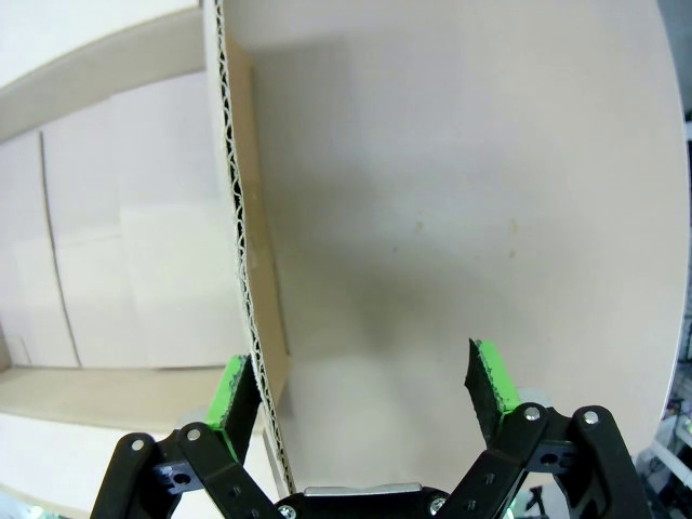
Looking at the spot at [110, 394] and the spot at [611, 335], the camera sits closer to the spot at [110, 394].
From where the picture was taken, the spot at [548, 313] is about 31.1 centimetres away.
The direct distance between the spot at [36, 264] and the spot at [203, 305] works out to 19.2 centimetres.
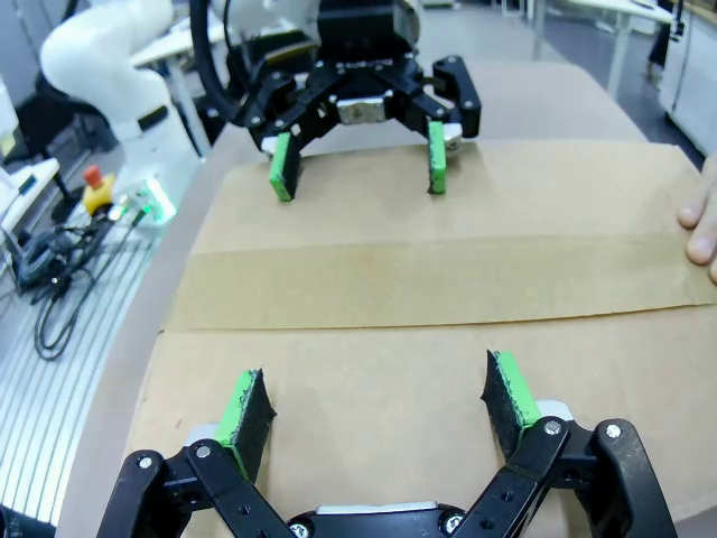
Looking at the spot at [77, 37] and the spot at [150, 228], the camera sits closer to the spot at [77, 37].
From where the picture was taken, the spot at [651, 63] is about 237.0 centimetres away.
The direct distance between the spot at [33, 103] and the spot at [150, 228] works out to 189.2 centimetres.
